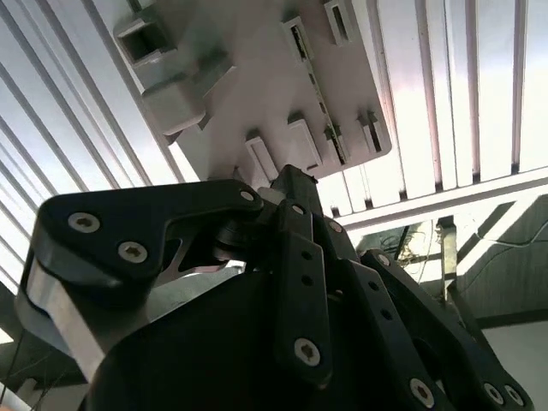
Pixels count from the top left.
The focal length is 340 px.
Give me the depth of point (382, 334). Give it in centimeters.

Roughly 7.7 centimeters.

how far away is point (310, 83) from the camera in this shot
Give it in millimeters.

About 323 millimeters.

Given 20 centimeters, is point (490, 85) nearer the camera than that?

No.

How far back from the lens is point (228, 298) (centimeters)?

I'd estimate 7.9 centimeters.

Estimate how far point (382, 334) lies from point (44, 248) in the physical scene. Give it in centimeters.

Estimated: 7.6 centimeters.

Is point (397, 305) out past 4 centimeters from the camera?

Yes.

